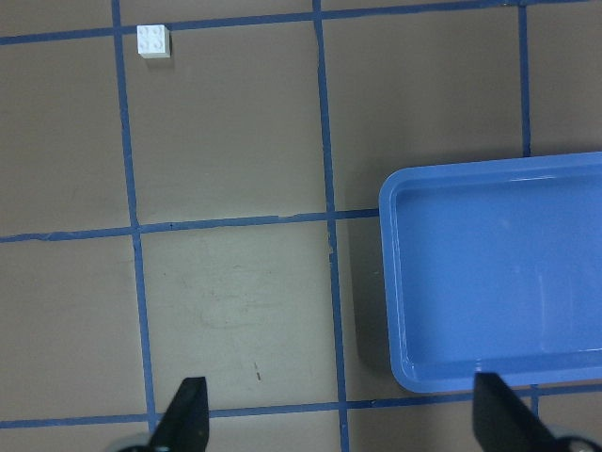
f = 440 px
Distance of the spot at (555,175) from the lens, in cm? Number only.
52.2
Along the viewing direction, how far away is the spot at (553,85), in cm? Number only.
52.1
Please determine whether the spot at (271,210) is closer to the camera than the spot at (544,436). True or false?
False.
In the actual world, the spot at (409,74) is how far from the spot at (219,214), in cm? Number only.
28.4
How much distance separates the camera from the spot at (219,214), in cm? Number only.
53.5
